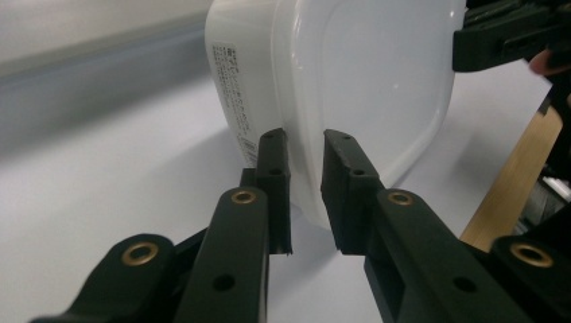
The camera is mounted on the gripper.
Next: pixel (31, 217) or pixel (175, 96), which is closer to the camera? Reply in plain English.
Between pixel (31, 217) and pixel (175, 96), the lens is nearest to pixel (31, 217).
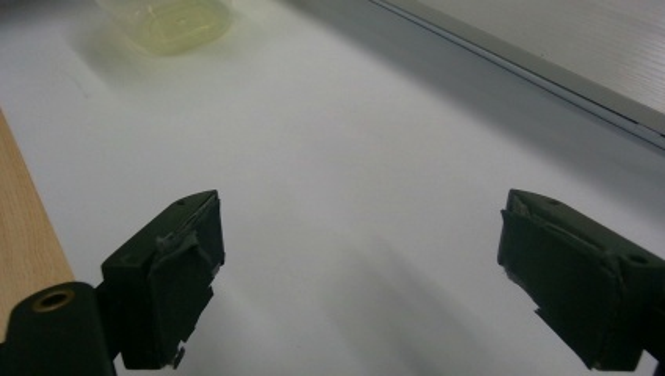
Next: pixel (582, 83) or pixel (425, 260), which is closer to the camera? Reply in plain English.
Between pixel (582, 83) and pixel (425, 260), the lens is nearest to pixel (425, 260).
